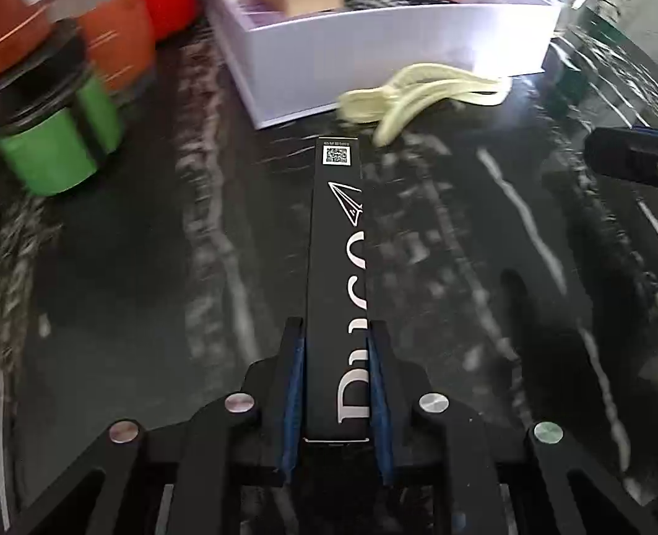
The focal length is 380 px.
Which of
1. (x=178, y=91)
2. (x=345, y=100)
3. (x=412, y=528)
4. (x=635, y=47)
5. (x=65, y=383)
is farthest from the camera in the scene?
(x=635, y=47)

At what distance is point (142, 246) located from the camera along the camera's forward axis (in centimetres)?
15.8

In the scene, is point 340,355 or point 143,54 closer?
point 340,355

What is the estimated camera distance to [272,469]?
2.74 inches

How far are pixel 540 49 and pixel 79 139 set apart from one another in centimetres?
30.9

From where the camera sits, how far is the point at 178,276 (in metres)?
0.151

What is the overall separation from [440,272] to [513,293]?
33 millimetres

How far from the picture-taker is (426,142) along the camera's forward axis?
19.0 cm

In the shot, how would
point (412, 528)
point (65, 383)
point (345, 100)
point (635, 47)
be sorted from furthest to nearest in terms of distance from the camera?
1. point (635, 47)
2. point (345, 100)
3. point (65, 383)
4. point (412, 528)

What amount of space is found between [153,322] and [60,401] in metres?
0.056

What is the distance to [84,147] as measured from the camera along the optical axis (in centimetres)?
16.0

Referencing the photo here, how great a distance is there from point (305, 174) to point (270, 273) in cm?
5.5

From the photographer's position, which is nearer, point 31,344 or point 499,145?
point 31,344

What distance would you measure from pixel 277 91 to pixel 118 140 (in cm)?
9.7

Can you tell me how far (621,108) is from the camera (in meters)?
0.222

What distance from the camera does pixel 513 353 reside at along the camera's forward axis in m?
0.133

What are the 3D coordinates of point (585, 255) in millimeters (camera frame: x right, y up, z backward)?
(124, 3, -154)

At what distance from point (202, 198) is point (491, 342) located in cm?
14.2

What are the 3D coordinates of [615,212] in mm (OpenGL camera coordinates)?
(161, 27, -168)

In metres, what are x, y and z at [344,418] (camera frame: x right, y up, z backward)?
(0.004, -0.041, -0.097)

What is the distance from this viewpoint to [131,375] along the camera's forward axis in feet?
0.423

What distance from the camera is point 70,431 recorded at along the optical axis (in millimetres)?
115

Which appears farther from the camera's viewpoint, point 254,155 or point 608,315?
point 254,155
